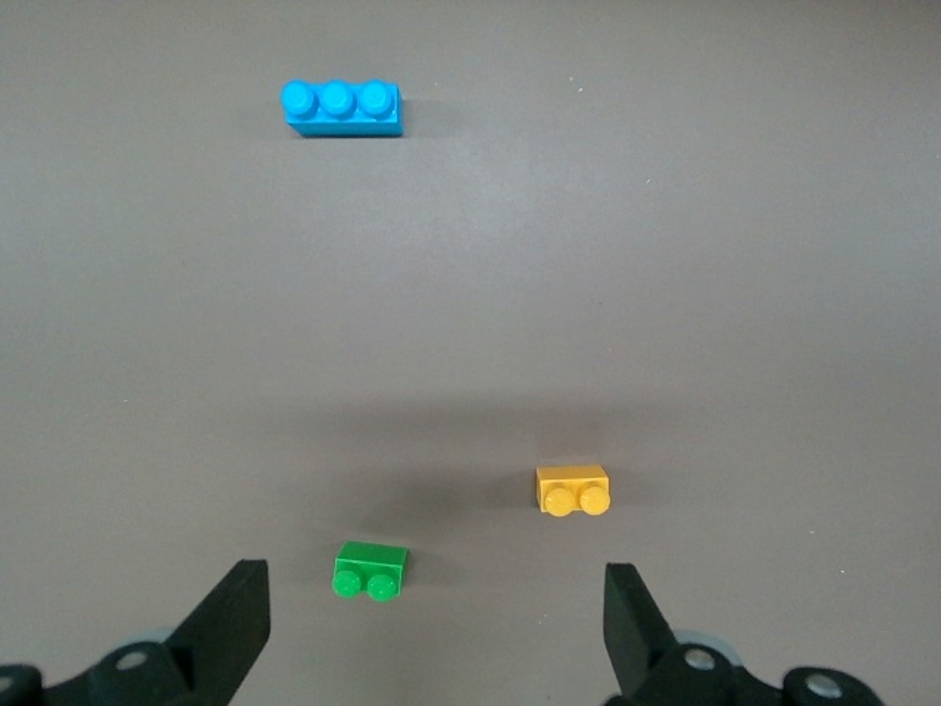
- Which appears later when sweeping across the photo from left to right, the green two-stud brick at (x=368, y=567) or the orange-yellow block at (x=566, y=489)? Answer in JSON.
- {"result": "the orange-yellow block"}
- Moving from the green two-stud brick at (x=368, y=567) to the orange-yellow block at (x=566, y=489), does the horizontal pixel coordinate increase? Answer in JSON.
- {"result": "yes"}
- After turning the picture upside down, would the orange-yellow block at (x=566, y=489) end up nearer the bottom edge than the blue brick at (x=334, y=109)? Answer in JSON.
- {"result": "no"}
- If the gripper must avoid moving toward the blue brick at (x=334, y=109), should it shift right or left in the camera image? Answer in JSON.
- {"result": "right"}
